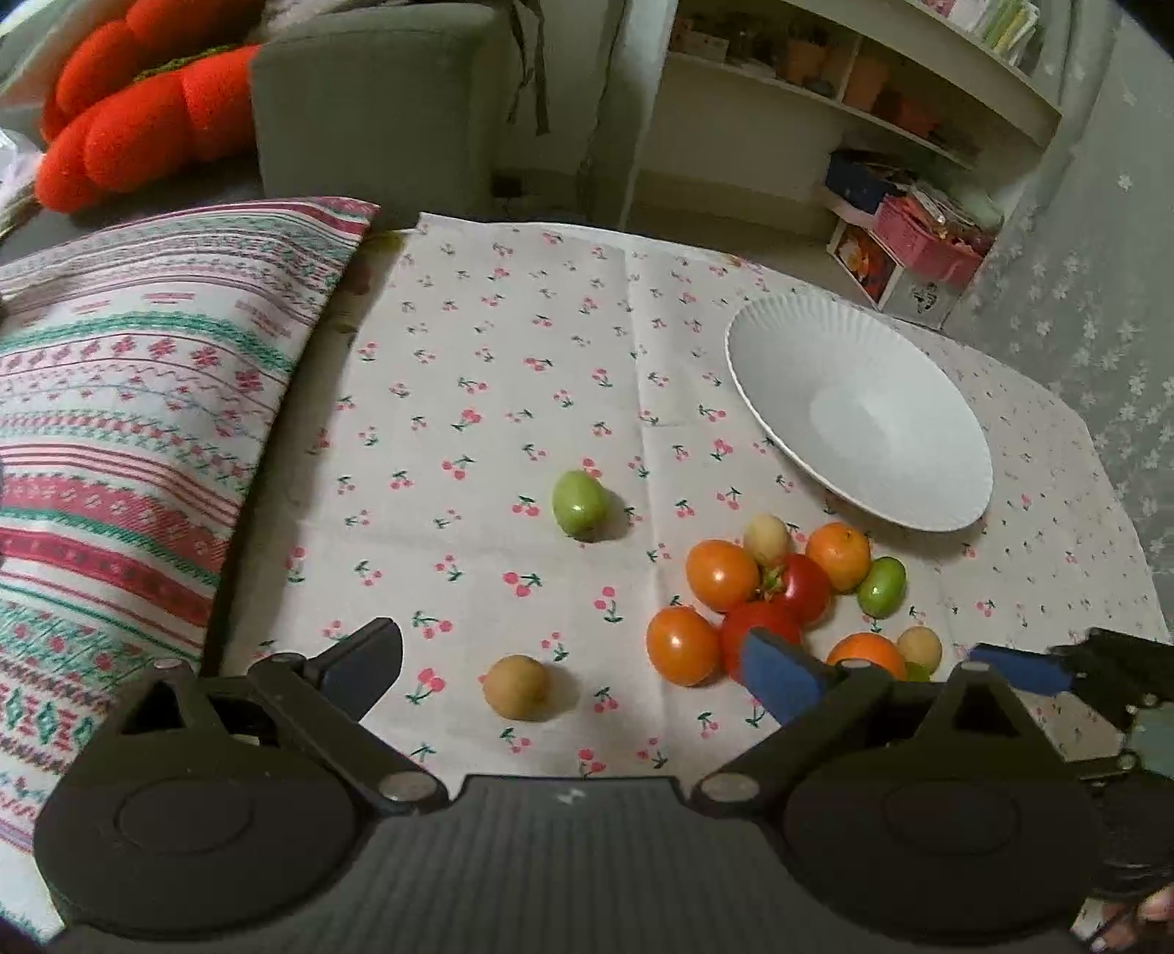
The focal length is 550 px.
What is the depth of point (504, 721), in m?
0.214
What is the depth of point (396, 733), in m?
0.202
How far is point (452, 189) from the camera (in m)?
0.398
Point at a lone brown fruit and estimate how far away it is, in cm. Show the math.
Pixel: (516, 687)
Endpoints: (481, 683), (551, 691)
Span in the image = √((551 − 481)² + (691 − 683)²) = 70 px
Actual span ≈ 2.8 cm
Depth = focal length × actual span ÷ span in the image = 550 × 2.8 ÷ 70 = 22.0 cm
